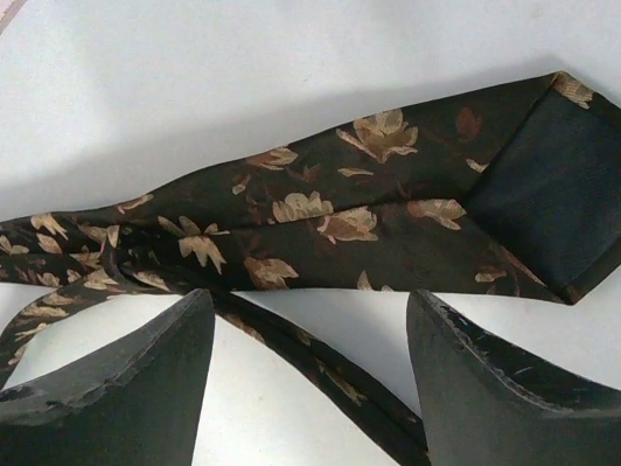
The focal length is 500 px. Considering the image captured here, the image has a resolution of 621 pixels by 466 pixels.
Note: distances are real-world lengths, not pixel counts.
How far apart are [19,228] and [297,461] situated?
231mm

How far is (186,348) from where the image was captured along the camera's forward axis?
116 millimetres

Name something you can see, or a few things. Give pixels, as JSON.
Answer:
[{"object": "thin strand", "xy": [330, 380]}]

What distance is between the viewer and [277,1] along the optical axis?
0.225m

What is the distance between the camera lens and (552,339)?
0.189 metres

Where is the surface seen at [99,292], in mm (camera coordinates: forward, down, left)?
(288, 34, 121)

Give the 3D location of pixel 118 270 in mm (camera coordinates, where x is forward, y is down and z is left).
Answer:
(259, 19, 99)

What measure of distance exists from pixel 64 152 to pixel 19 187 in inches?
2.41

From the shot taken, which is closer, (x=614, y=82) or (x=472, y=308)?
(x=614, y=82)

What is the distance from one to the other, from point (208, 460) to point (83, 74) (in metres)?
0.243

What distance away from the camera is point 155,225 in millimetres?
265

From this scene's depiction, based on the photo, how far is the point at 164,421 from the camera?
0.100 meters

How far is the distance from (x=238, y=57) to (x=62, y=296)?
17.3 cm

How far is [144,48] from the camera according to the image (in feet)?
0.888

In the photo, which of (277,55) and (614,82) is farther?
(277,55)

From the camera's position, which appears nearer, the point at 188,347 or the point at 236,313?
the point at 188,347

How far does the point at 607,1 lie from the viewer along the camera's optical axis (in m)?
0.164

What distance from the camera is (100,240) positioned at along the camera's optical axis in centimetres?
29.2
